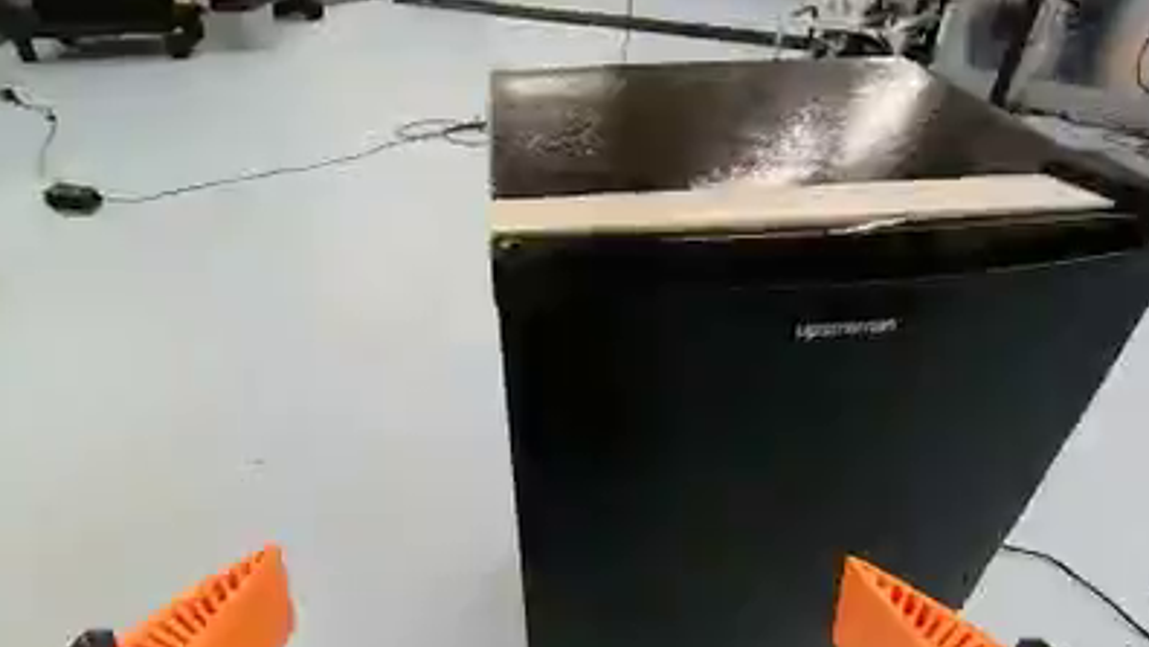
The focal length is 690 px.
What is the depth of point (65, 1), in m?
3.462
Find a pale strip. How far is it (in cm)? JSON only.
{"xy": [802, 207], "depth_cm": 47.0}
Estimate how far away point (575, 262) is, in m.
0.430
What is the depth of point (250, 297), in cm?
185.0
